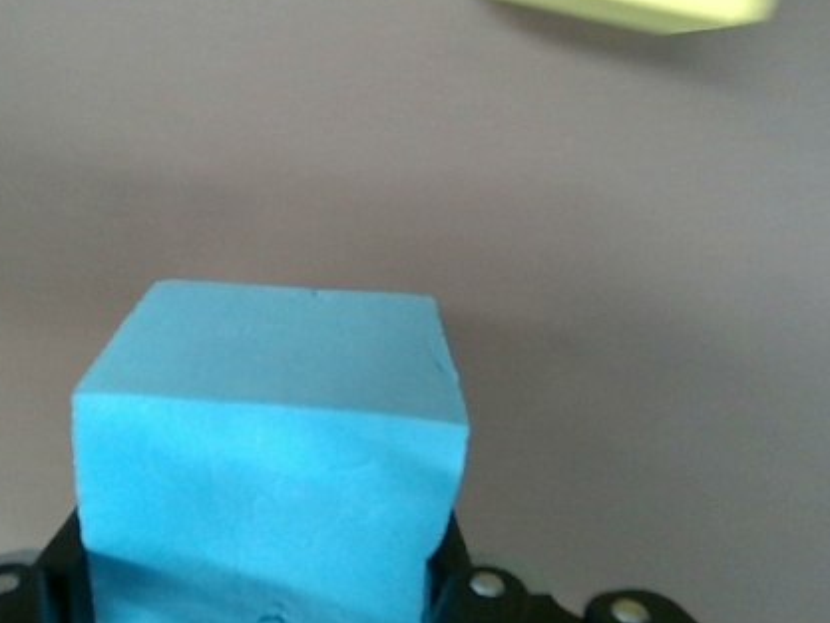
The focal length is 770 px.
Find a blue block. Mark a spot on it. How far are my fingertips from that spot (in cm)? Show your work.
Where the fingertips would meet: at (274, 512), depth ≈ 16.4 cm
Blue block: at (269, 436), depth ≈ 11.5 cm
Ahead = object depth - fingertip depth = 11.5 - 16.4 = -4.9 cm
Right of the fingertips ≈ 0.2 cm
Down from the fingertips ≈ -2.9 cm
Straight-line distance = √(ahead² + right² + down²) = √((-4.9)² + 0.2² + (-2.9)²) = 5.7 cm
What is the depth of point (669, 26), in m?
0.216
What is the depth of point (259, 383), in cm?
12.1
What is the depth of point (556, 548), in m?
0.282
